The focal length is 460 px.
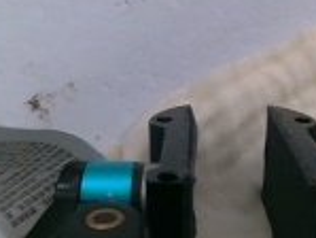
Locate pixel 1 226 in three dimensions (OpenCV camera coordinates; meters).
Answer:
(-0.033, 0.023, 0.099)

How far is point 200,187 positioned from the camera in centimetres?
9.6

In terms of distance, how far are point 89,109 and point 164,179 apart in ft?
0.163

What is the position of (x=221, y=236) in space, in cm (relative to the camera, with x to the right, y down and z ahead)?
(1.3, 2.4, 9.1)

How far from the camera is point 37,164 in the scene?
0.098 meters

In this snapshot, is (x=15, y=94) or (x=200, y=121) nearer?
(x=200, y=121)

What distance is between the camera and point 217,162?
3.82 inches

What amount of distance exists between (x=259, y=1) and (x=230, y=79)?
3.3 centimetres

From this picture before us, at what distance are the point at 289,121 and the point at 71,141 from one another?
2.18 inches

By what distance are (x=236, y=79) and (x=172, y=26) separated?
2.9 cm

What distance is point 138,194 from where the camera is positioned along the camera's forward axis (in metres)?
0.079

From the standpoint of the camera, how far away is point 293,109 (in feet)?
0.336

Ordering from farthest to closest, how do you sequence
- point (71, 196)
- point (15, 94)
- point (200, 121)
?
point (15, 94)
point (200, 121)
point (71, 196)

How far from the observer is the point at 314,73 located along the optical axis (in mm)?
105

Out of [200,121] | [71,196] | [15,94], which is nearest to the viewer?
[71,196]

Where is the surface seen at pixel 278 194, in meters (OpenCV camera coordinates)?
(0.023, 0.014, 0.085)

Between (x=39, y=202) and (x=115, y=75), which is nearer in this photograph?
(x=39, y=202)

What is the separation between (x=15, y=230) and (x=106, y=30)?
0.059 metres

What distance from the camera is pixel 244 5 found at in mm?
129

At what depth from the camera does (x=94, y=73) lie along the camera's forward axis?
12.3cm

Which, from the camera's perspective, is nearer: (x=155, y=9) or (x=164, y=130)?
(x=164, y=130)

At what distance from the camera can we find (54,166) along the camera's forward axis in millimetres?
98
